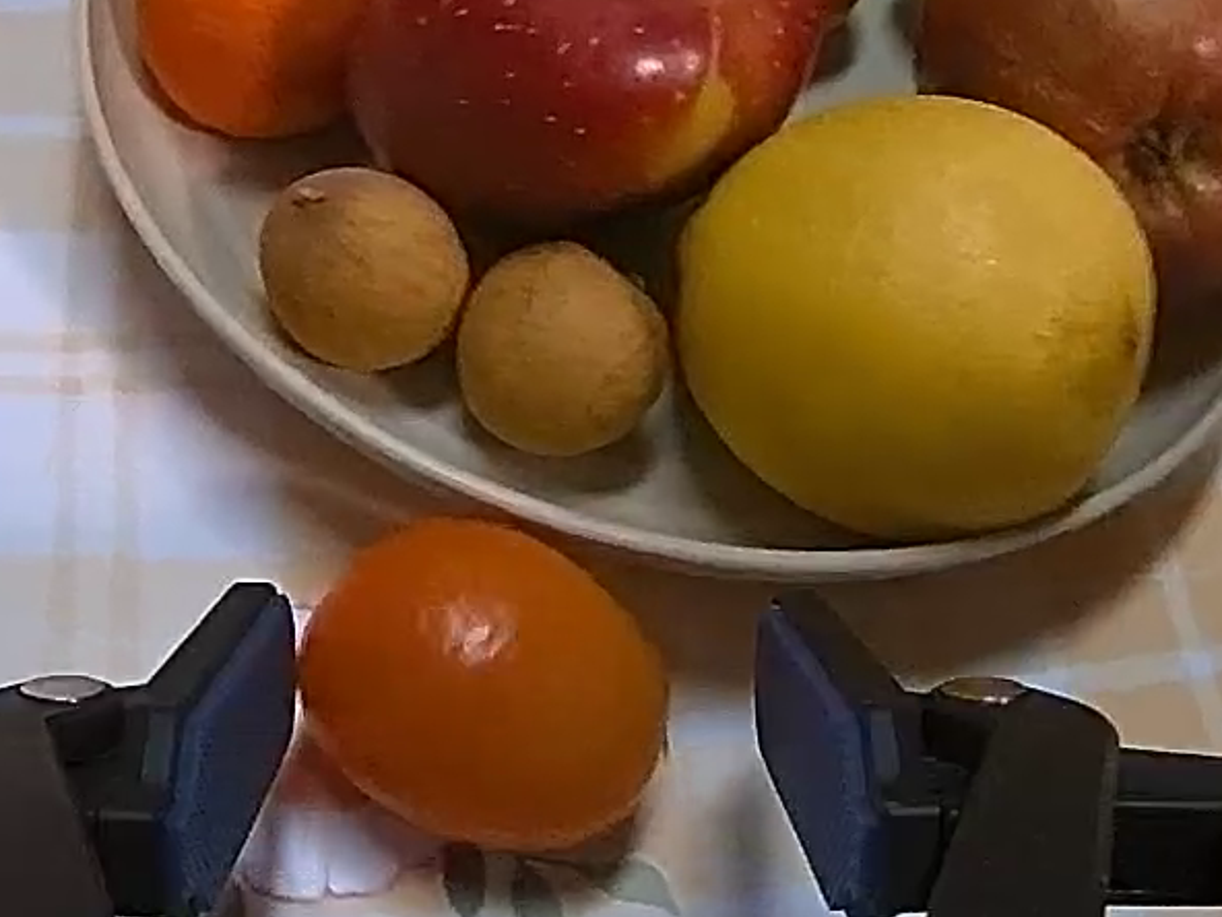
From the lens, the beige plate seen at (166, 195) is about 21.0 cm away.
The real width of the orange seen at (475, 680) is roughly 4.1 cm.
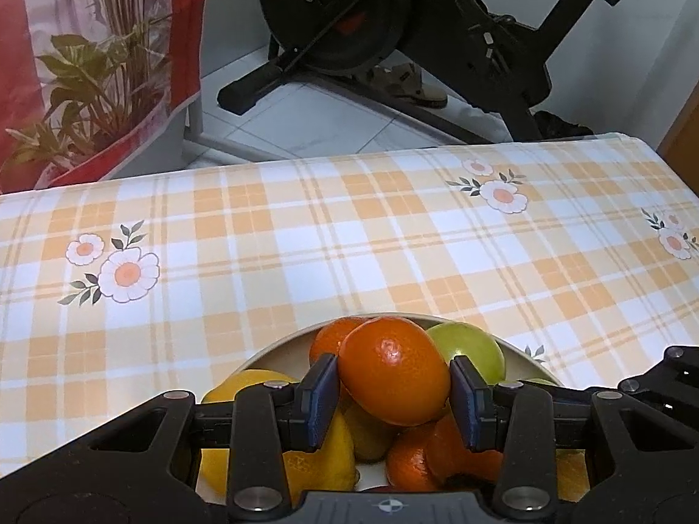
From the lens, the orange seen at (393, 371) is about 13.7 cm away.
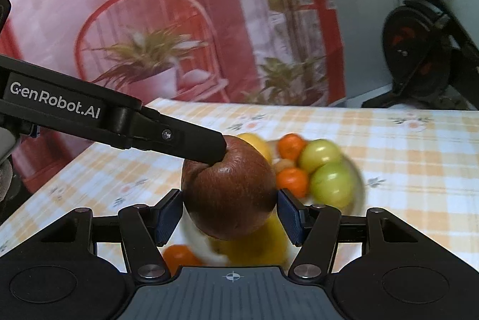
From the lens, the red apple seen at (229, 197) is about 12.2 cm away.
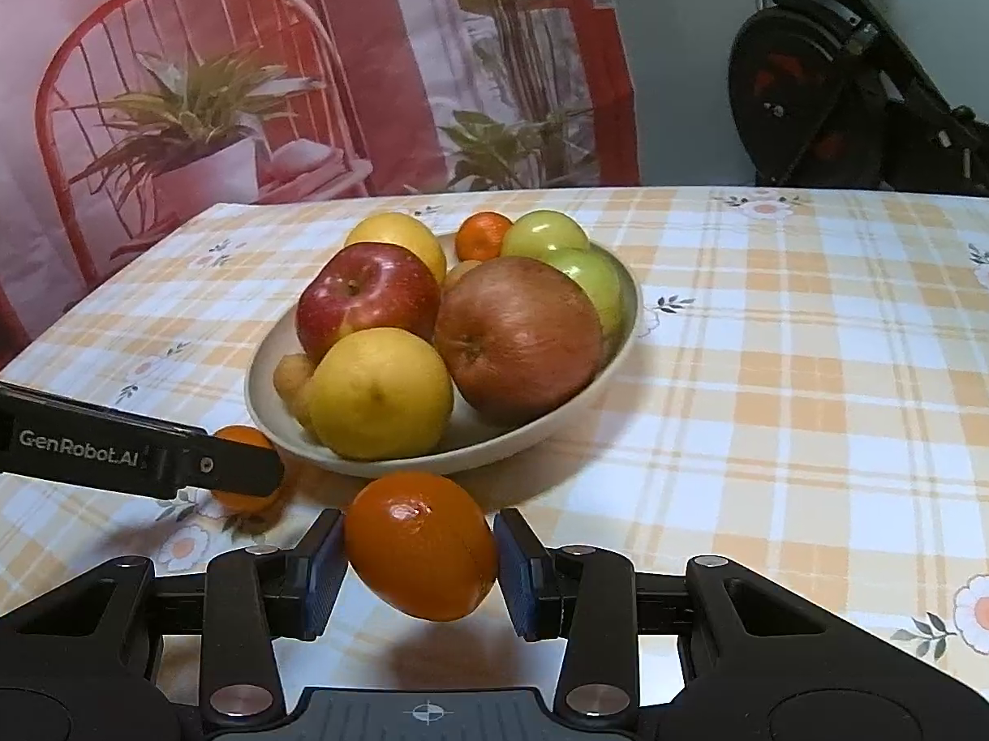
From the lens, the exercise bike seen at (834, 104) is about 89.9 cm away.
